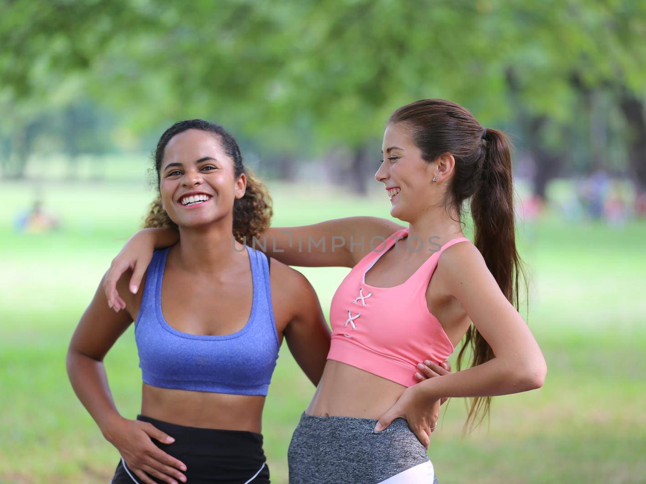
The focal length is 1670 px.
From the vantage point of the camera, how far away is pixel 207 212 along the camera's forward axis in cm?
570

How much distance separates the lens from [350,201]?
7374 centimetres

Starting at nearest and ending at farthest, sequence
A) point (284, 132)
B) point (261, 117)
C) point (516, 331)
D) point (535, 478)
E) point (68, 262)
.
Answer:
point (516, 331) < point (535, 478) < point (261, 117) < point (68, 262) < point (284, 132)

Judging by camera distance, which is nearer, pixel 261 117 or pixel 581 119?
pixel 261 117

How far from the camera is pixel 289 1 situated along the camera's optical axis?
19.4 m

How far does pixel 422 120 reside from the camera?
547 centimetres

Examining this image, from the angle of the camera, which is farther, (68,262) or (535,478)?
(68,262)

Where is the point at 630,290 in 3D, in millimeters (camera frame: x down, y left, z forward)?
(771, -4931, 26653)

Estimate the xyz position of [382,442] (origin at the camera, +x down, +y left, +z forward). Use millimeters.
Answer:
(615, -181, 5104)

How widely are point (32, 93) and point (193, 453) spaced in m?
12.1

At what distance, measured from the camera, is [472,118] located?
5.59 meters

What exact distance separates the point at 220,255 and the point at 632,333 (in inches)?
580

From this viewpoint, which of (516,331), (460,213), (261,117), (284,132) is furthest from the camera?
(284,132)

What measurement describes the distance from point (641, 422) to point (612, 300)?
12.0 metres

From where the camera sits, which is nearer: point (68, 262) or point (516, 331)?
point (516, 331)

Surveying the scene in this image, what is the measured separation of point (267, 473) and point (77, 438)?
20.9 ft

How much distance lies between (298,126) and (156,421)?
66.5 metres

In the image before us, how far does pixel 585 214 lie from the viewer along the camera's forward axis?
6084cm

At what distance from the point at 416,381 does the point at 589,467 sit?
237 inches

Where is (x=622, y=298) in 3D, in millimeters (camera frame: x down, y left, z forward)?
(852, -4526, 25171)

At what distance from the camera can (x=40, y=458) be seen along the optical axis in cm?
1095

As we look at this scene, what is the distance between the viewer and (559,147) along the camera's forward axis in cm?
7555

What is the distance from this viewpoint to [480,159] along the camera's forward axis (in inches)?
220
